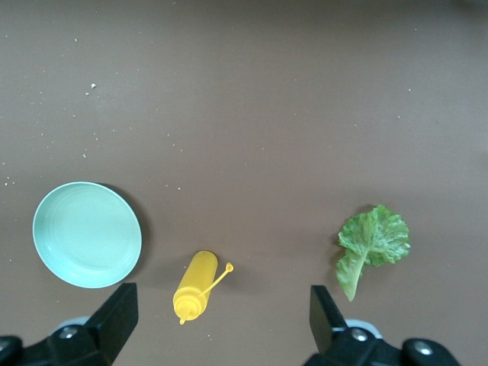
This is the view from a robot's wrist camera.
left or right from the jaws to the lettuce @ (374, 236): Right
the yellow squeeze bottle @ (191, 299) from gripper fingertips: 26.3 centimetres
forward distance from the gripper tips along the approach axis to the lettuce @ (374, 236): 33.7 centimetres
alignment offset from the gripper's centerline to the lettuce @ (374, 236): Right: 23.6 centimetres, down: 7.1 centimetres
